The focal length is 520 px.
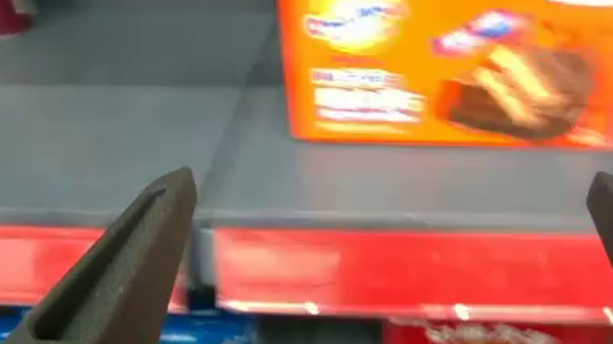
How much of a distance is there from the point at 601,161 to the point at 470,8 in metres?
0.113

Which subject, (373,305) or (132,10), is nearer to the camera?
(373,305)

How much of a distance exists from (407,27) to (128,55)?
0.248 meters

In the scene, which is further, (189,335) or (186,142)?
(189,335)

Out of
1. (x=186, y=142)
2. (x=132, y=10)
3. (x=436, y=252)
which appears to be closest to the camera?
(x=436, y=252)

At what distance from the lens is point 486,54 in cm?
26.4

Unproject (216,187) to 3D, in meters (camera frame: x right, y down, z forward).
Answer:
(-0.046, 0.009, 0.273)

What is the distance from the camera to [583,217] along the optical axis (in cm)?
23.6

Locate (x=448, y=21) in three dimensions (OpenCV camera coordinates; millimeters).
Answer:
(72, -76, 259)

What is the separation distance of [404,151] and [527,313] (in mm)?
109

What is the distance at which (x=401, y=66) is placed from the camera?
274 mm

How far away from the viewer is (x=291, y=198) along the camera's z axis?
26.2cm

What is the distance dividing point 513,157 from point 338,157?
0.098m

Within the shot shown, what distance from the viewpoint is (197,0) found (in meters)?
0.518

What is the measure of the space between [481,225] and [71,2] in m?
0.464

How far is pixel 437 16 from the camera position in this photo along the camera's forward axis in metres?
0.259

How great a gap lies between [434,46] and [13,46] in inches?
14.06

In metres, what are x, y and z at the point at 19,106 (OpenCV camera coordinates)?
(-0.188, -0.043, 0.364)

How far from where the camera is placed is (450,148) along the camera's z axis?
11.46 inches

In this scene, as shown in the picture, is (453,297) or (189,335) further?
(189,335)

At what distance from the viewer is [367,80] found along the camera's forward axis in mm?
281

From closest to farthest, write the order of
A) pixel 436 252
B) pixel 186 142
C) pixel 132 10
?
pixel 436 252 < pixel 186 142 < pixel 132 10

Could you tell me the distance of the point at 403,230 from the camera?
0.805ft
